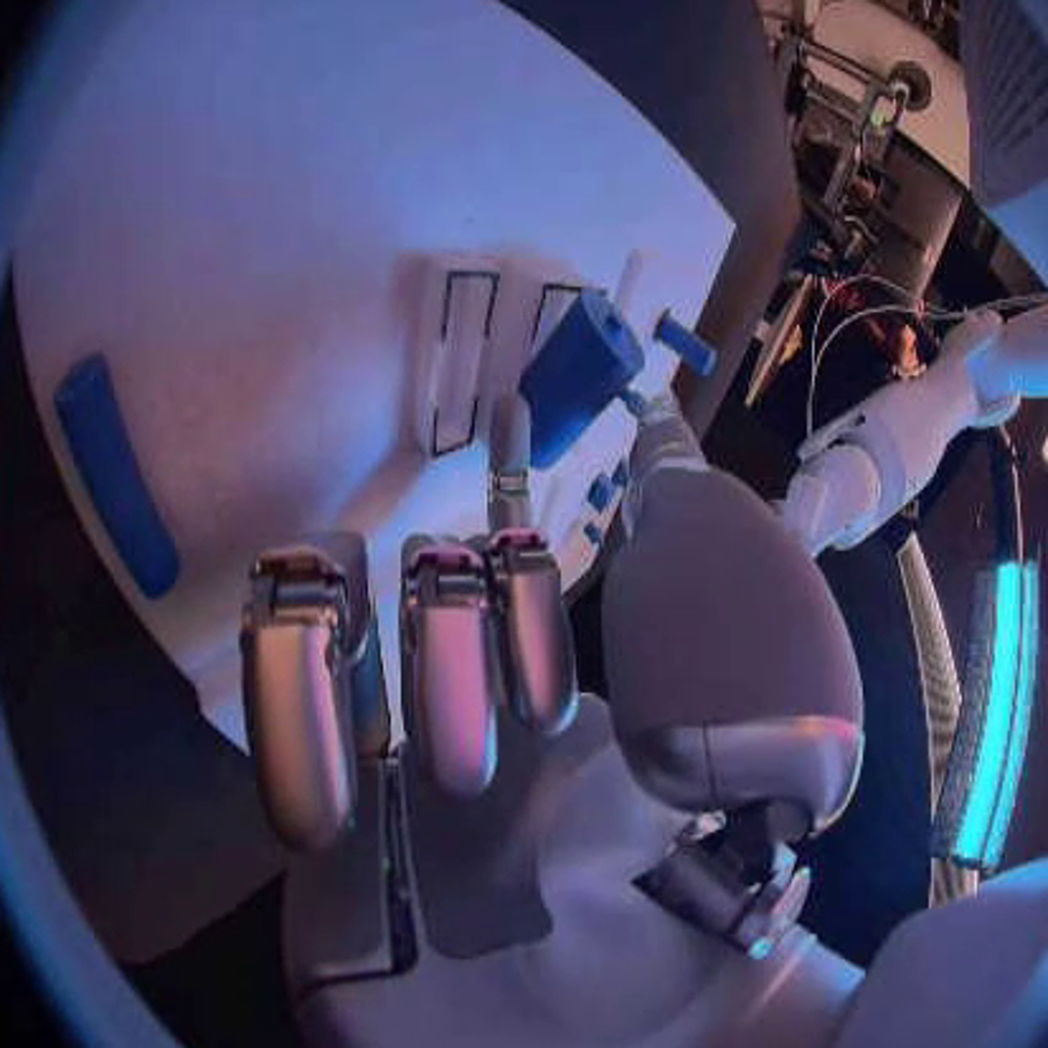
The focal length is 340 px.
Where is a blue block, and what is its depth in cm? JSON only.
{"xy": [579, 379], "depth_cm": 11.5}
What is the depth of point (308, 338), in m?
0.071
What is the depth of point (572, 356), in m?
0.112
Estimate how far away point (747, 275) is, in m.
0.345
